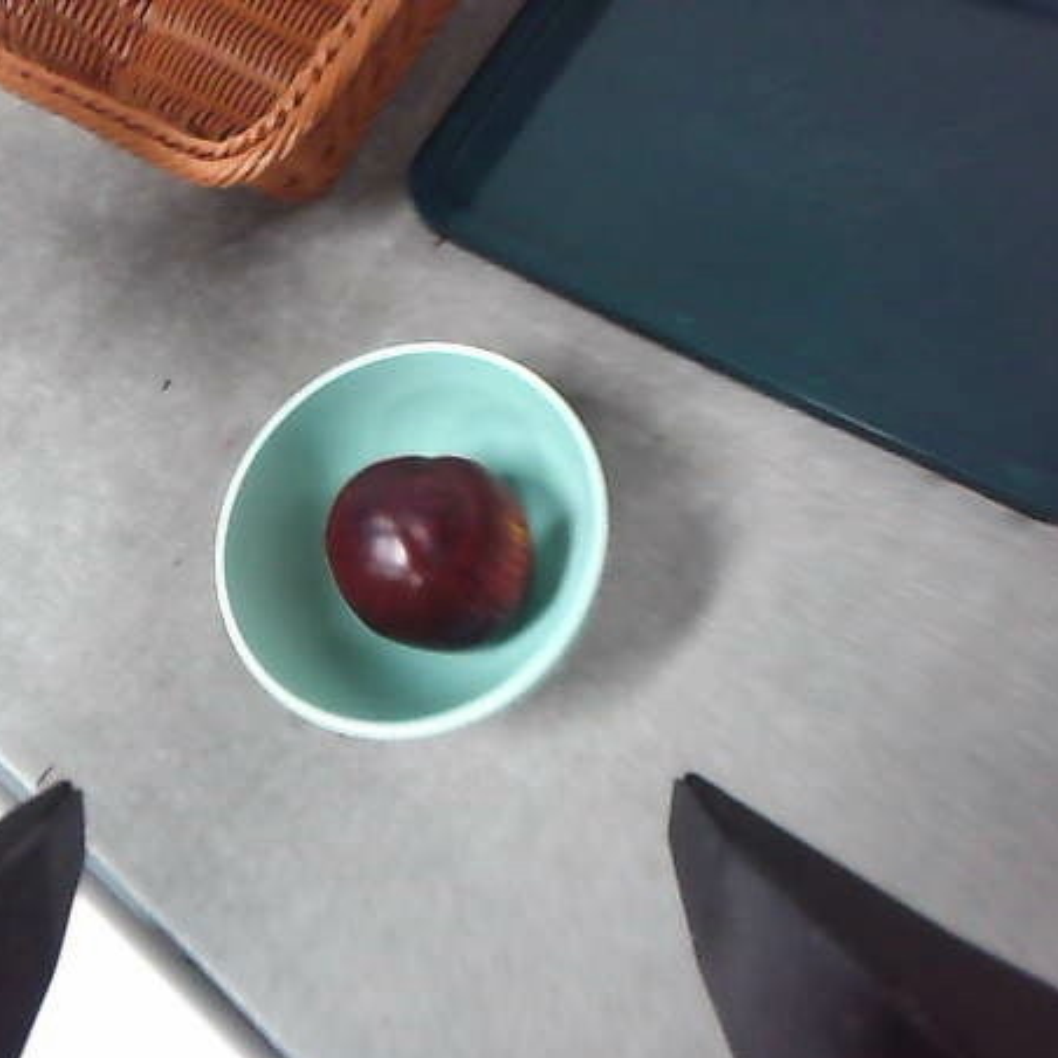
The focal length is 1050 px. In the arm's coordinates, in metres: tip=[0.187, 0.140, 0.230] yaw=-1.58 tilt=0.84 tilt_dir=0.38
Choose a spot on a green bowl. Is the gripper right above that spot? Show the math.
Green bowl: at (429, 399)
Spot straight below the gripper: (656, 924)
Offset right in the image ≈ -0.049 m
Offset up in the image ≈ 0.156 m
Image right, in the arm's axes = (cos(yaw), sin(yaw)) = (cos(-1.58), sin(-1.58)) = (-0.009, -1.000)
Image up, in the arm's axes = (-sin(yaw), cos(yaw)) = (1.000, -0.009)
Move = offset right * image right + offset up * image up = -0.049 * (-0.009, -1.000) + 0.156 * (1.000, -0.009) = (0.156, 0.048) m
New position = tip + move = (0.187, 0.140) + (0.156, 0.048) = (0.343, 0.188) m
Distance to move = sqrt(0.156^2 + 0.048^2) = 0.163 m
Lined up (within 0.02 m)? 0.163 >= 0.02, so no
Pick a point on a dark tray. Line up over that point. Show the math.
Dark tray: at (839, 197)
Spot straight below the gripper: (656, 924)
Offset right in the image ≈ 0.079 m
Offset up in the image ≈ 0.222 m
Image right, in the arm's axes = (cos(yaw), sin(yaw)) = (cos(-1.58), sin(-1.58)) = (-0.009, -1.000)
Image up, in the arm's axes = (-sin(yaw), cos(yaw)) = (1.000, -0.009)
Move = offset right * image right + offset up * image up = 0.079 * (-0.009, -1.000) + 0.222 * (1.000, -0.009) = (0.221, -0.081) m
New position = tip + move = (0.187, 0.140) + (0.221, -0.081) = (0.408, 0.059) m
Distance to move = sqrt(0.221^2 + (-0.081)^2) = 0.235 m
Lined up already (within 0.02 m)? 0.235 >= 0.02, so no
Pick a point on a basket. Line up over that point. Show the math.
Basket: at (230, 92)
Spot straight below the gripper: (656, 924)
Offset right in the image ≈ -0.144 m
Offset up in the image ≈ 0.335 m
Image right, in the arm's axes = (cos(yaw), sin(yaw)) = (cos(-1.58), sin(-1.58)) = (-0.009, -1.000)
Image up, in the arm's axes = (-sin(yaw), cos(yaw)) = (1.000, -0.009)
Move = offset right * image right + offset up * image up = -0.144 * (-0.009, -1.000) + 0.335 * (1.000, -0.009) = (0.336, 0.141) m
New position = tip + move = (0.187, 0.140) + (0.336, 0.141) = (0.523, 0.281) m
Distance to move = sqrt(0.336^2 + 0.141^2) = 0.364 m
Lined up already (within 0.02 m)? 0.364 >= 0.02, so no
